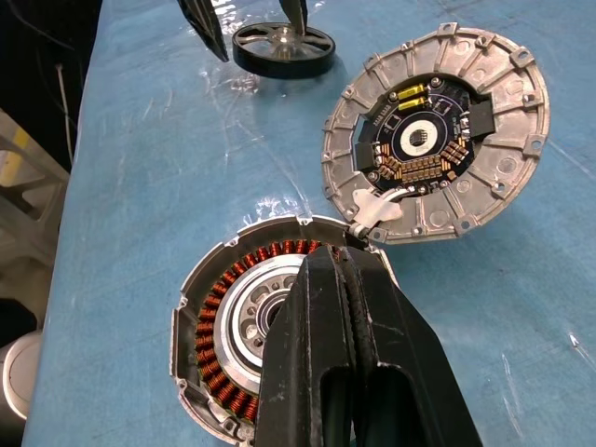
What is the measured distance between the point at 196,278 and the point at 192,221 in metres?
0.07

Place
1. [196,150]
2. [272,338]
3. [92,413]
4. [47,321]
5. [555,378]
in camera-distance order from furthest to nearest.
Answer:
[196,150], [47,321], [92,413], [555,378], [272,338]

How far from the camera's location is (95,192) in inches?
10.45

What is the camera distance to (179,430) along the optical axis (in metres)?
0.15

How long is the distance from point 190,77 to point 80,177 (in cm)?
13.0

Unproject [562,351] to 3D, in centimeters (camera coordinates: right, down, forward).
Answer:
(10.6, 5.0, 14.3)

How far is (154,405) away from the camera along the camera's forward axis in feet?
0.53

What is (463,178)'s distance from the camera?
13.7cm

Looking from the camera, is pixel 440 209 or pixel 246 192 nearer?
pixel 440 209

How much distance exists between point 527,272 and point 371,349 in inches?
5.41

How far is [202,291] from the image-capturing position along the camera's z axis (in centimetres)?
16.2

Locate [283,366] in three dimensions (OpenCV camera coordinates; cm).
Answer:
(-0.1, 2.4, 6.3)

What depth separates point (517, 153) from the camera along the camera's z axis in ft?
0.42

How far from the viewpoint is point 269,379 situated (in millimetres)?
62

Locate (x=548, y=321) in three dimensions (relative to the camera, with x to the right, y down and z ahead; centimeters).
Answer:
(10.6, 4.0, 15.1)

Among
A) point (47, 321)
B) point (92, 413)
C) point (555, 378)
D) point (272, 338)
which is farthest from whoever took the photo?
point (47, 321)

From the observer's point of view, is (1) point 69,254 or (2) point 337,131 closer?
(2) point 337,131

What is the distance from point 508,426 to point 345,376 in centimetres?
11.3

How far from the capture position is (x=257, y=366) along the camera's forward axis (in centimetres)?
13.6

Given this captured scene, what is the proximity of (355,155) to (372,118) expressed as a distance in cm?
1.9

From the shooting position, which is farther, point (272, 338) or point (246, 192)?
point (246, 192)

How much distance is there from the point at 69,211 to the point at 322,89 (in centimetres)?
20.5

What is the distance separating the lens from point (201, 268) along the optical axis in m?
0.16
